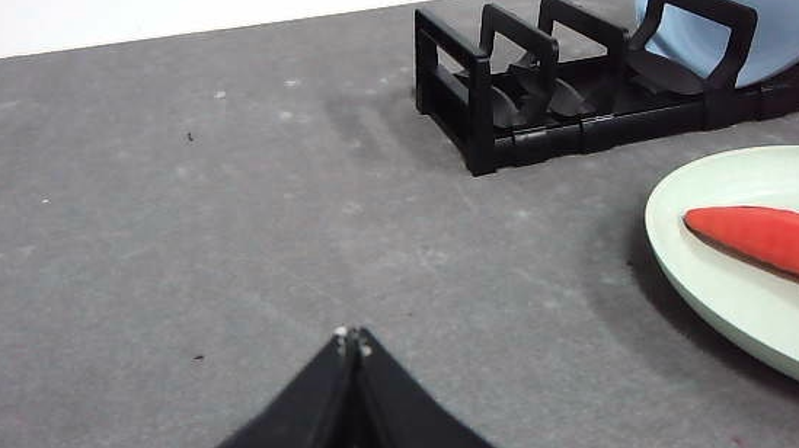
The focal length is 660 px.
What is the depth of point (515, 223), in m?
0.377
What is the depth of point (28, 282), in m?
0.360
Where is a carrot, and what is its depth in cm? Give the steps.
Position in the image: (767, 234)
Edges: (743, 254), (757, 207)
Size in the image = √((757 - 743)² + (254 - 207)²) = 49 px
Real size ≈ 2.4 cm
Distance = focal length · real size / size in the image = 660 · 2.4 / 49 = 32.3 cm
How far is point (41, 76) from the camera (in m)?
0.641
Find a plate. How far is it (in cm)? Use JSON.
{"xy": [754, 304], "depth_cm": 30.4}
